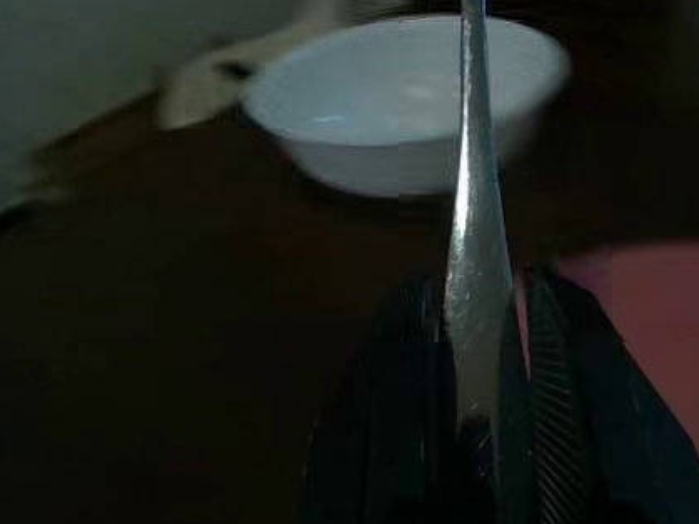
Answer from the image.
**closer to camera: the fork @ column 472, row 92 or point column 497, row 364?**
point column 497, row 364

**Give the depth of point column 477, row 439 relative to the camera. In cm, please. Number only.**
8.3

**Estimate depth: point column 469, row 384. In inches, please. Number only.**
3.4

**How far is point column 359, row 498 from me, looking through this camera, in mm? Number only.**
67

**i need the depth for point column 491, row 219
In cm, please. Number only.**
10.5

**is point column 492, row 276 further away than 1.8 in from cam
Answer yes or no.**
Yes

